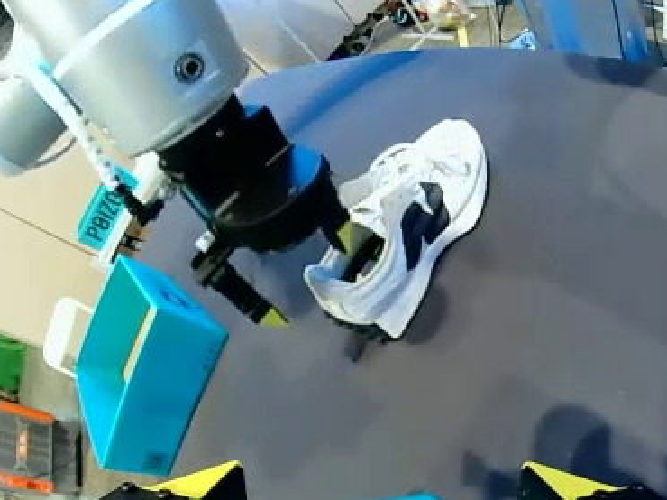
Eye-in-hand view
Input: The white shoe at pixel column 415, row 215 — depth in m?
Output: 0.388 metres
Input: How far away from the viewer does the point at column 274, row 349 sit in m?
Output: 0.528 metres
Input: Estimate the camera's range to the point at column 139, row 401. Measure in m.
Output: 0.511 metres
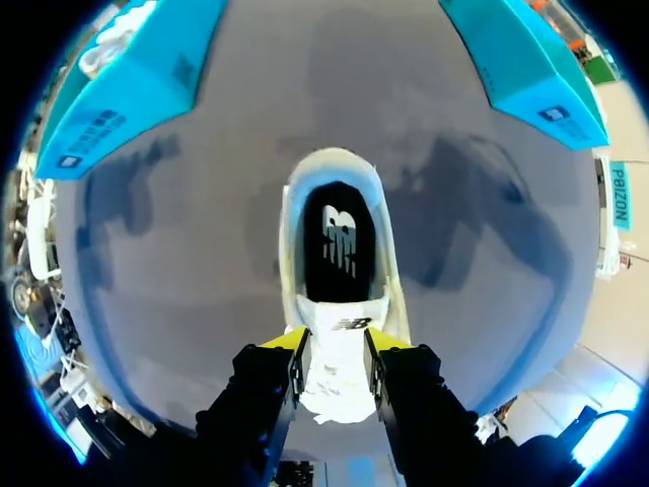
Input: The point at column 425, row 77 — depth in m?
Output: 0.191 metres
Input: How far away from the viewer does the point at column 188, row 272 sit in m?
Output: 0.207 metres
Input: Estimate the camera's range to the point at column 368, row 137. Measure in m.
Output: 0.201 metres
